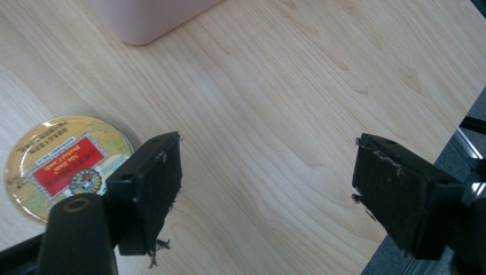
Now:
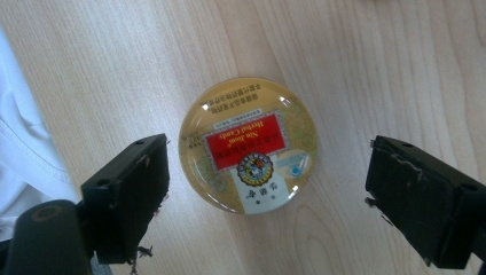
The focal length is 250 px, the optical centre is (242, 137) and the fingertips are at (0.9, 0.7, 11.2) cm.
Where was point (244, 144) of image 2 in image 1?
[68, 167]
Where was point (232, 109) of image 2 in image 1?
[48, 145]
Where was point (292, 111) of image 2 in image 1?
[99, 130]
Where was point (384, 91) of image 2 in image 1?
[180, 99]
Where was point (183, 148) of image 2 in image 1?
[12, 190]
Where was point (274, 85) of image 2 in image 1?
[78, 117]
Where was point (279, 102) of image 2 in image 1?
[86, 127]
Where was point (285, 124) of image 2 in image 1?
[98, 140]
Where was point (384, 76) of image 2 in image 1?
[175, 89]
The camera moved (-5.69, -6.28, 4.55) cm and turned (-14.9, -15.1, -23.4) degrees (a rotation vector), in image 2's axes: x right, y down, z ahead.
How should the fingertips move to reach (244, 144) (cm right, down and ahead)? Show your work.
Same point in image 1: (68, 167)
Lens distortion: small
Corrected for the turn = (68, 167) rotated by (14.9, 15.1, 23.4) degrees = (162, 51)
Disparity in y = 51 - 144 = -93 px
Pixels from centre = 51 - 137 = -86 px
Depth = (focal length · move down - pixels from centre · move ahead) / disparity = (250 · (-6.28) - (-86) · 4.55) / (-93) = (-1570 - (-391.3)) / (-93) = -1178.7 / (-93) = 12.7 cm
Right of the camera = (x - centre x) · depth / focal length = (244 - 242) · 12.7 / 250 = 0.1 cm
Down from the camera = (y - centre y) · depth / focal length = (144 - 137) · 12.7 / 250 = 0.4 cm
Offset = (right, down, depth) - fingertips = (0.1, 0.4, 12.7) - (0.9, 0.7, 11.2) = (-0.8, -0.3, 1.5) cm
Would the fingertips close on that exact spot? maybe
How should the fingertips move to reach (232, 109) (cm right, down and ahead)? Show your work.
Same point in image 1: (48, 145)
Lens distortion: small
Corrected for the turn = (48, 145) rotated by (14.9, 15.1, 23.4) degrees = (152, 25)
Disparity in y = 25 - 109 = -84 px
Pixels from centre = 25 - 137 = -112 px
Depth = (focal length · move down - pixels from centre · move ahead) / disparity = (250 · (-6.28) - (-112) · 4.55) / (-84) = (-1570 - (-509.6)) / (-84) = -1060.4 / (-84) = 12.6 cm
Right of the camera = (x - centre x) · depth / focal length = (232 - 242) · 12.6 / 250 = -0.5 cm
Down from the camera = (y - centre y) · depth / focal length = (109 - 137) · 12.6 / 250 = -1.4 cm
Offset = (right, down, depth) - fingertips = (-0.5, -1.4, 12.6) - (0.9, 0.7, 11.2) = (-1.4, -2.1, 1.4) cm
Would the fingertips close on that exact spot? no
